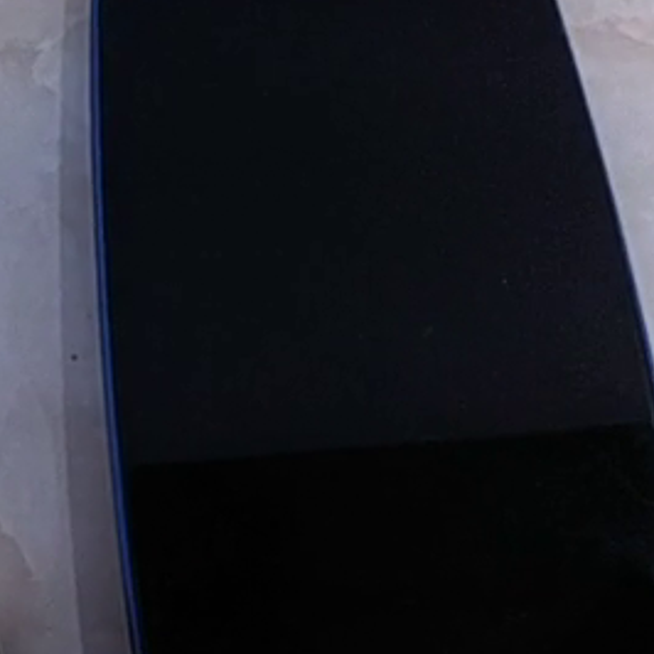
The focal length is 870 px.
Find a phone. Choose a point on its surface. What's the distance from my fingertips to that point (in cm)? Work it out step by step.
Where the fingertips would meet: pixel (343, 635), depth ≈ 9.4 cm
Phone: pixel (404, 547), depth ≈ 9.9 cm
Forward = object depth - fingertip depth = 9.9 - 9.4 = 0.5 cm
Right of the fingertips ≈ 0.7 cm
Down from the fingertips ≈ -1.0 cm
Straight-line distance = √(forward² + right² + down²) = √(0.5² + 0.7² + (-1.0)²) = 1.3 cm
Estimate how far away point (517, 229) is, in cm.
11.5
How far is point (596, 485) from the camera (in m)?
0.104
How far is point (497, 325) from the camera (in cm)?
11.0
